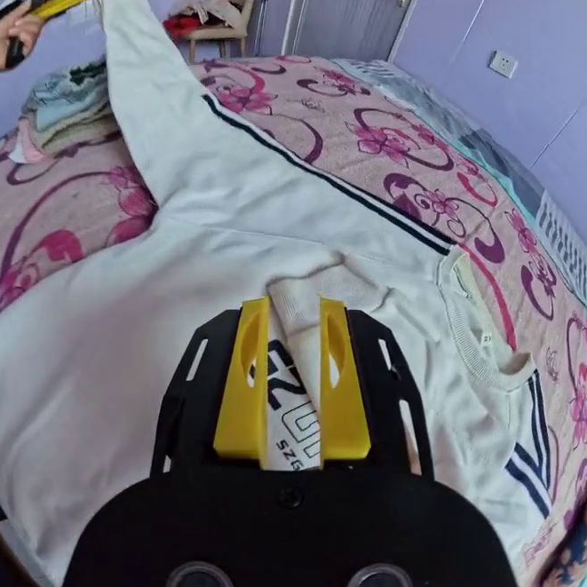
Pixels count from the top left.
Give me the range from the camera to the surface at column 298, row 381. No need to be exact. 18 centimetres.
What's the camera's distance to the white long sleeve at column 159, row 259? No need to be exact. 20 centimetres.
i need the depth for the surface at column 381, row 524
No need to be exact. 4 centimetres.
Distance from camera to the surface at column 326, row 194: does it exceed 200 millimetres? Yes.
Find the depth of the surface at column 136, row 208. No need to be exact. 23 centimetres.
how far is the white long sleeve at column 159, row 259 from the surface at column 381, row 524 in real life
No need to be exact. 22 centimetres.
